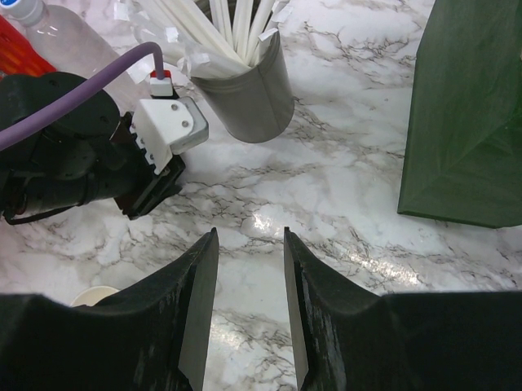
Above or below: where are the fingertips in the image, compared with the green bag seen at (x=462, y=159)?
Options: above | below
below
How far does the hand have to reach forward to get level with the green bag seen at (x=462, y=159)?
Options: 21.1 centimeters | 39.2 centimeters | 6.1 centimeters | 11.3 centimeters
6.1 centimeters
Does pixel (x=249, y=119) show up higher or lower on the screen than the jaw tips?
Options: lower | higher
higher
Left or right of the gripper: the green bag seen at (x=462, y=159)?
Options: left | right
right
